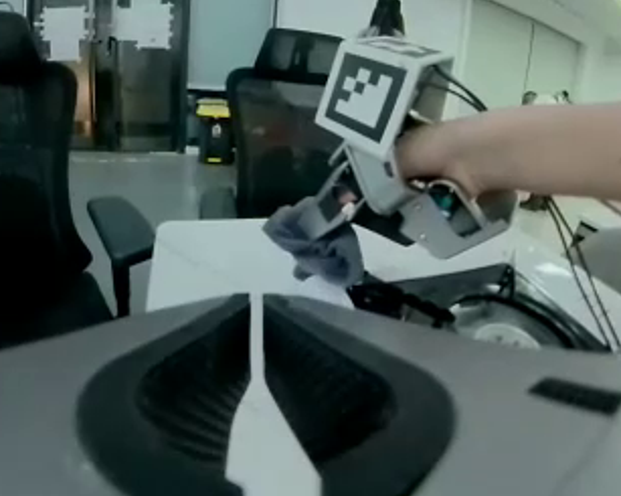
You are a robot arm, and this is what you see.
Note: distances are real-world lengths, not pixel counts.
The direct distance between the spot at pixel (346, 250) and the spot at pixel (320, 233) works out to 2.9 centimeters.
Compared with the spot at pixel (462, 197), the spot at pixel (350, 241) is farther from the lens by 7.9 centimeters.
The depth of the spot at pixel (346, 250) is 29.1 centimeters.
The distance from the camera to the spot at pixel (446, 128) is 19.5 centimeters.
